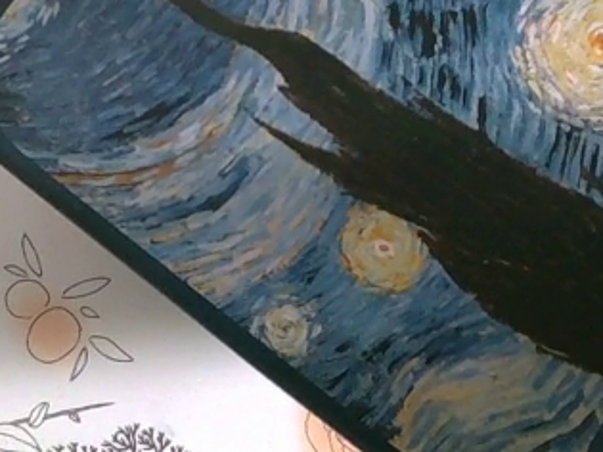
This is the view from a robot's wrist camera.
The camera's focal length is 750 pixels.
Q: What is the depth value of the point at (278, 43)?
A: 0.105 metres.
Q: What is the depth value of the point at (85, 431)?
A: 0.165 metres.
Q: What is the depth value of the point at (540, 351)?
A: 0.103 metres.
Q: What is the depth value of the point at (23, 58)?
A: 0.097 metres.
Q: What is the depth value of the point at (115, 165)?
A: 0.101 metres.
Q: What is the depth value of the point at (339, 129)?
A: 0.104 metres.
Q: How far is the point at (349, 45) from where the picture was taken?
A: 0.106 metres.
